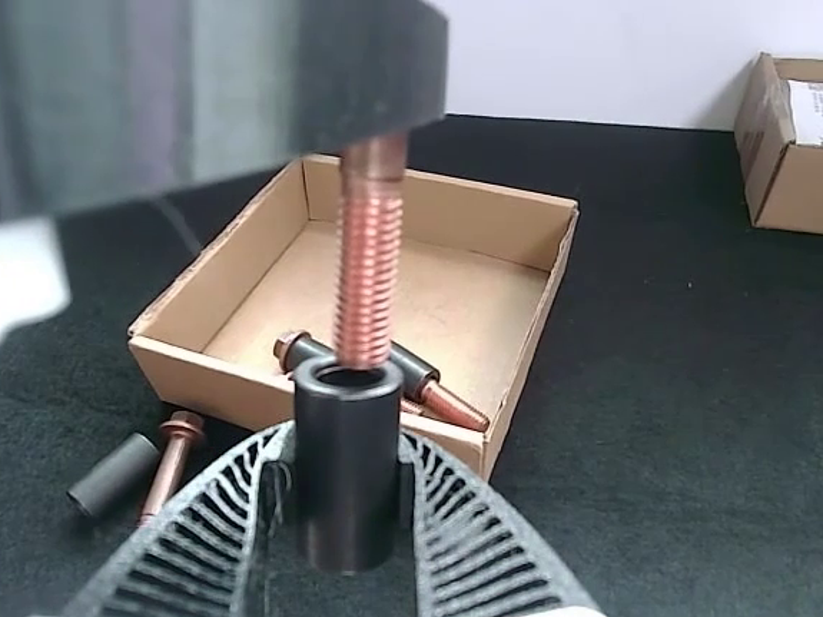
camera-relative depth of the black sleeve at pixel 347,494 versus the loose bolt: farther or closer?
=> Closer
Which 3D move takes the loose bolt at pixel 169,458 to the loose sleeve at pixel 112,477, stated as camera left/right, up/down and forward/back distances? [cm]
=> 2.1 cm left, then 0.6 cm down, then 0.7 cm back
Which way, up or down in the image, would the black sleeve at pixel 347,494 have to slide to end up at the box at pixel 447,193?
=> Up
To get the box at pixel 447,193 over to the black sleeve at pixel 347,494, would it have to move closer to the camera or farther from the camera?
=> Closer
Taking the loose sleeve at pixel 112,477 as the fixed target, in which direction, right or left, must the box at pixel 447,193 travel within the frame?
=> Left
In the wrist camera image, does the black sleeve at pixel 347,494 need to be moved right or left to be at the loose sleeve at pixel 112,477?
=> Left
